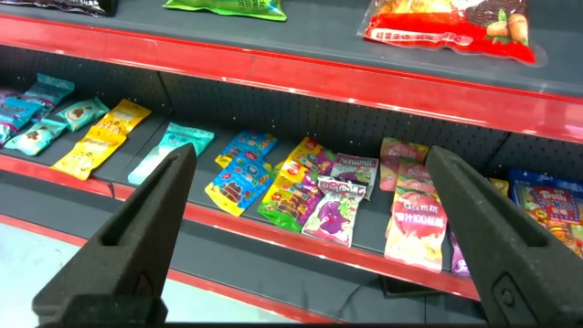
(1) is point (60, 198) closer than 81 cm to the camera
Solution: no
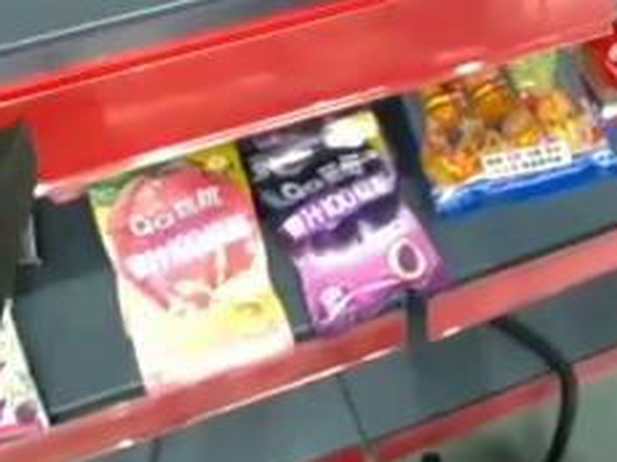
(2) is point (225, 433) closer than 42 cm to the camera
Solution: no
